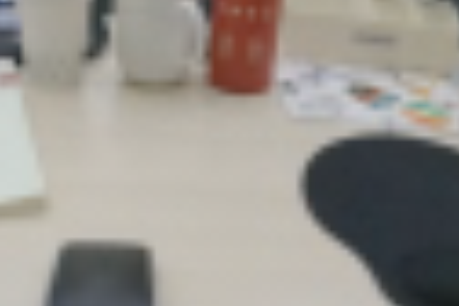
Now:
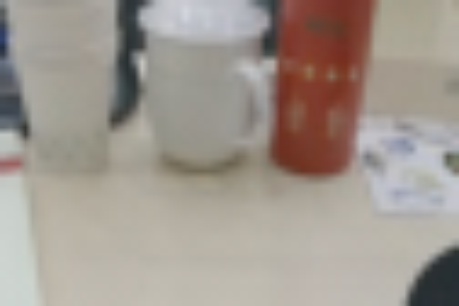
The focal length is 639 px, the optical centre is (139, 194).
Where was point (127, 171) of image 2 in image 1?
[97, 86]
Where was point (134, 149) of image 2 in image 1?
[102, 73]
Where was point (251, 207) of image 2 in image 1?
[191, 111]
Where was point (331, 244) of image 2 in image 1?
[250, 133]
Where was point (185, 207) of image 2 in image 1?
[141, 109]
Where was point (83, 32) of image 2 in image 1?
out of view
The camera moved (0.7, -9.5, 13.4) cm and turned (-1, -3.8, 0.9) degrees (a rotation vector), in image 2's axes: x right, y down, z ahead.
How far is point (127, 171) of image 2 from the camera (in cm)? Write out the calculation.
In image 1: (97, 86)
Lens distortion: small
With the camera's turn undone = (97, 86) rotated by (1, 3.8, -0.9) degrees = (138, 75)
Disparity in y = 75 - 171 = -96 px
Pixels from centre = 75 - 194 = -119 px
Depth = (focal length × move down - pixels from centre × move ahead) / disparity = (639 × (-9.5) - (-119) × 13.4) / (-96) = (-6070.5 - (-1594.6)) / (-96) = -4475.9 / (-96) = 46.6 cm
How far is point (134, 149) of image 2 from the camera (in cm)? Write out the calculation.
In image 1: (102, 73)
Lens distortion: small
With the camera's turn undone = (102, 73) rotated by (1, 3.8, -0.9) degrees = (142, 62)
Disparity in y = 62 - 149 = -87 px
Pixels from centre = 62 - 194 = -132 px
Depth = (focal length × move down - pixels from centre × move ahead) / disparity = (639 × (-9.5) - (-132) × 13.4) / (-87) = (-6070.5 - (-1768.8)) / (-87) = -4301.7 / (-87) = 49.4 cm
